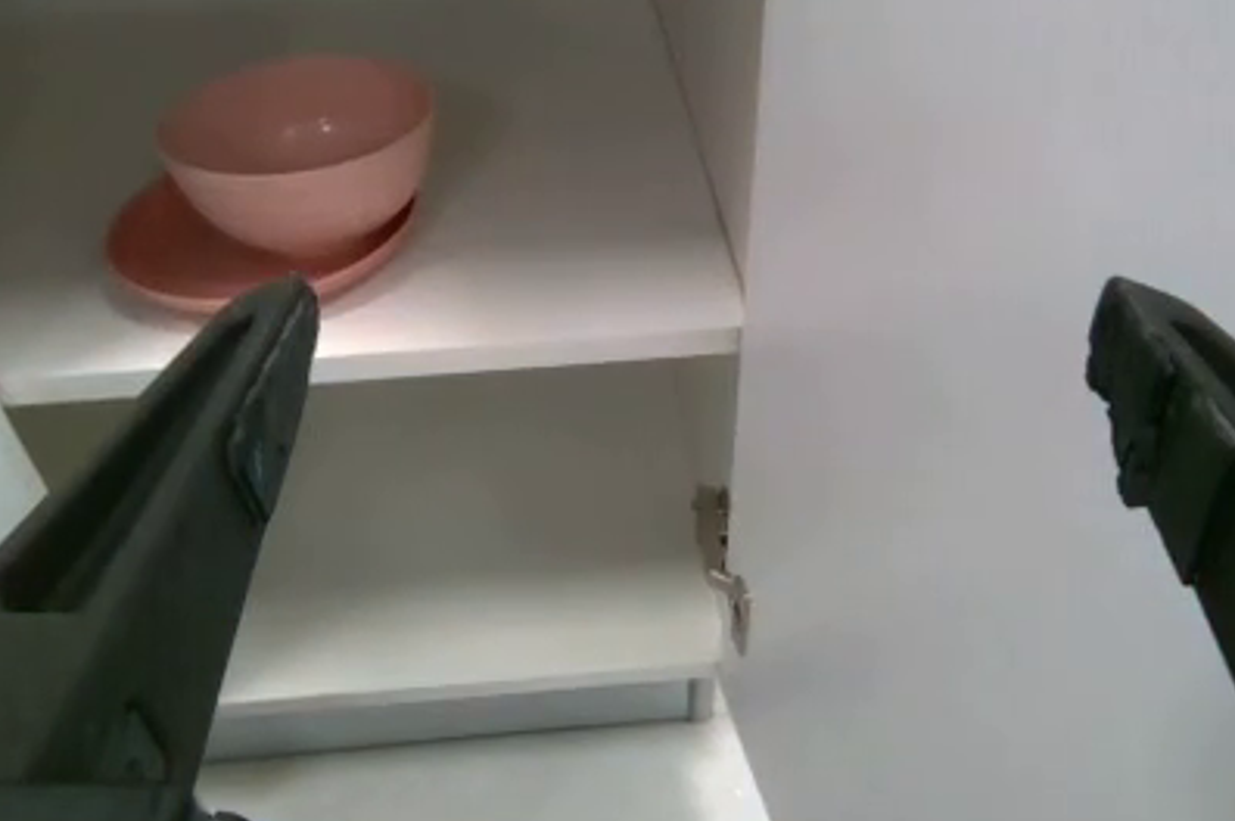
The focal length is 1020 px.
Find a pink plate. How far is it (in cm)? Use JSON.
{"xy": [178, 259], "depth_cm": 51.0}
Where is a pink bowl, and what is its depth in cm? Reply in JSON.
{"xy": [293, 144], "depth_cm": 57.9}
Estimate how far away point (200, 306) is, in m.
0.49
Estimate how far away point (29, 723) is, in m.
0.07
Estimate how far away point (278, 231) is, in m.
0.50
